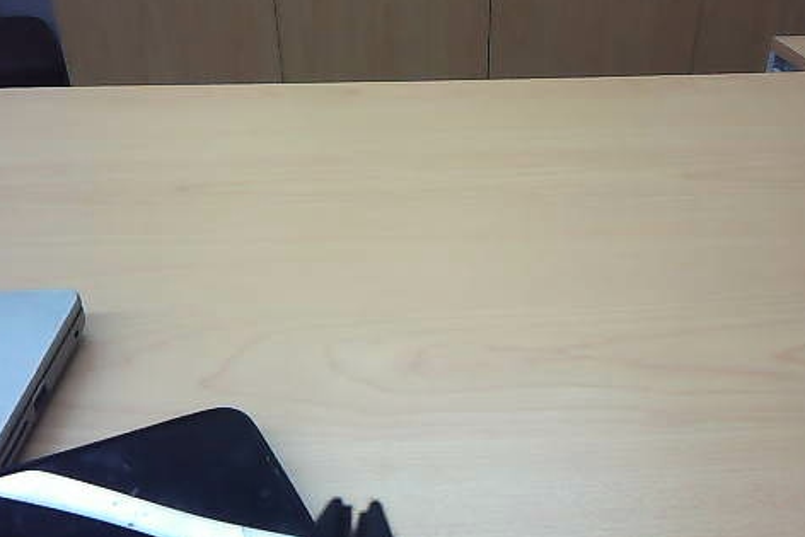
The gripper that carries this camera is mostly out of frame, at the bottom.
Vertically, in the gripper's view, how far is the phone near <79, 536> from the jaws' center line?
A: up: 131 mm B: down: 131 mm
B
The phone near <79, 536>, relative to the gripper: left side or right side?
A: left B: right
A
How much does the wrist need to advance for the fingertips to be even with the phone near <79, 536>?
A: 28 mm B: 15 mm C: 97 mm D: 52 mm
C
